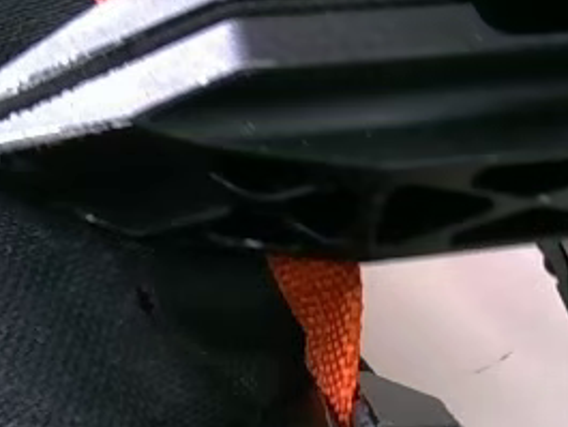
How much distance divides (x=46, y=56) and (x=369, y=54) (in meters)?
0.03

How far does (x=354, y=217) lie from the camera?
8.8 centimetres

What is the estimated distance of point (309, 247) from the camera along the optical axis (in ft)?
0.30

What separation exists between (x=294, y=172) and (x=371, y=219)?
10 mm

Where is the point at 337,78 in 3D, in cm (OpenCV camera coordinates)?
(0.5, -1.2, 7.6)

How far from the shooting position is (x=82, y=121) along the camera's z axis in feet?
0.27

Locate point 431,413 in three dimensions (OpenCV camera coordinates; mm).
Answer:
(14, 19, 79)

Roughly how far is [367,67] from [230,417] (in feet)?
0.13

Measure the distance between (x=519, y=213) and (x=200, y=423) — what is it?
41 millimetres

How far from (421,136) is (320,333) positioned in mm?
29

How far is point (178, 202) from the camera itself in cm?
8.9

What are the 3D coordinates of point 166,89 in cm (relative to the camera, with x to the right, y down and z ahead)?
(-1.1, -1.1, 7.8)

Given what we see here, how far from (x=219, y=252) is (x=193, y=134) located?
1.00 inches

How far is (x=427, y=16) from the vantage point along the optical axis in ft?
0.27

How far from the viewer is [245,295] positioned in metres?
0.10

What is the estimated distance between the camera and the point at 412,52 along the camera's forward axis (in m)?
0.08

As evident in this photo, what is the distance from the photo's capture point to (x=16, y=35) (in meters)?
0.11

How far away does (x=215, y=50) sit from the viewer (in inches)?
3.01
